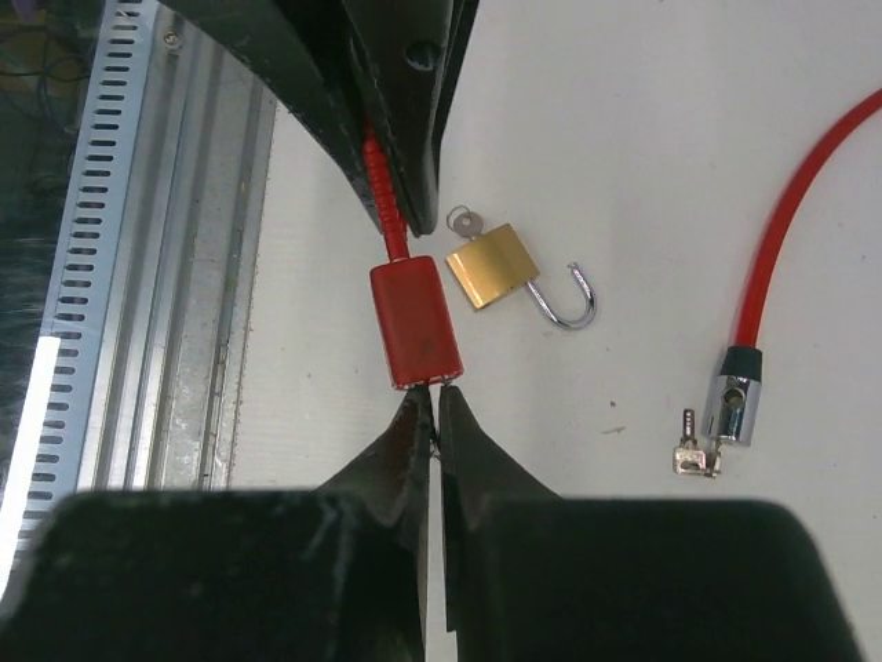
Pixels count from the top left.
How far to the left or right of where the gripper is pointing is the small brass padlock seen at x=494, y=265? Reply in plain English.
Measured left/right from the fingertips, the small brass padlock seen at x=494, y=265 sits 1.3 in to the right.

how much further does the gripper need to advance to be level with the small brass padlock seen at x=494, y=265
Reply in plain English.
Along the gripper's pointing direction, the small brass padlock seen at x=494, y=265 lies ahead of the fingertips by 6.5 in.

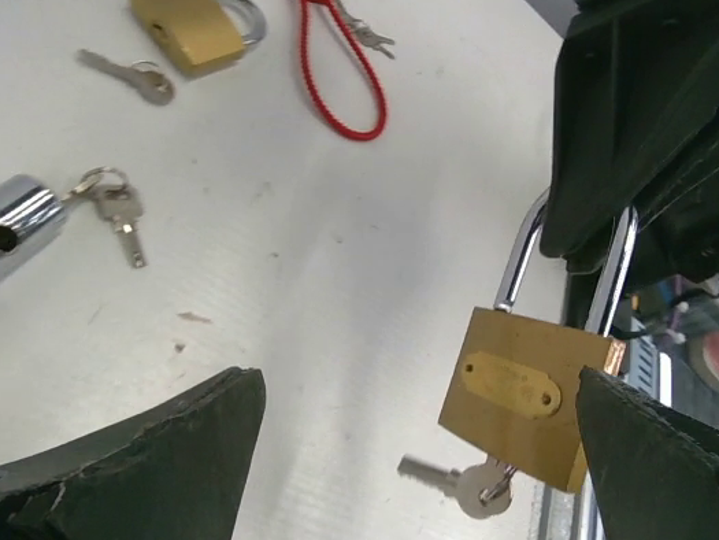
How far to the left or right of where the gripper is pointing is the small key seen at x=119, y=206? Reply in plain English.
Measured left/right from the fingertips, the small key seen at x=119, y=206 sits 5.4 in to the left.

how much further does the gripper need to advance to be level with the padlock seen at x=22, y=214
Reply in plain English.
Along the gripper's pointing direction, the padlock seen at x=22, y=214 lies ahead of the fingertips by 3.0 in.

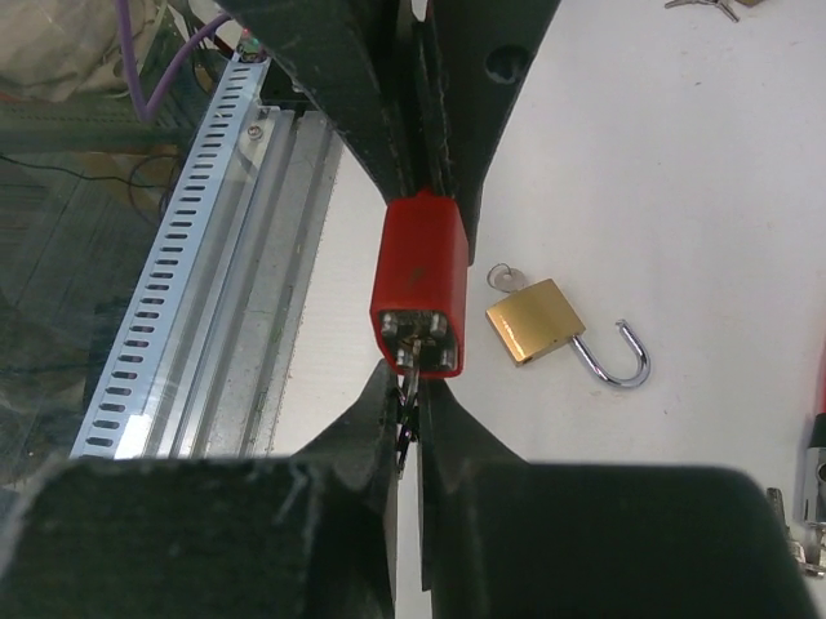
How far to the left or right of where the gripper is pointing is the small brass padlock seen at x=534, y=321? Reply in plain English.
Measured left/right from the fingertips, the small brass padlock seen at x=534, y=321 sits 2.9 in to the right.

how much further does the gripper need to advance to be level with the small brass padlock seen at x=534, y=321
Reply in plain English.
Along the gripper's pointing direction, the small brass padlock seen at x=534, y=321 lies ahead of the fingertips by 4.3 in.

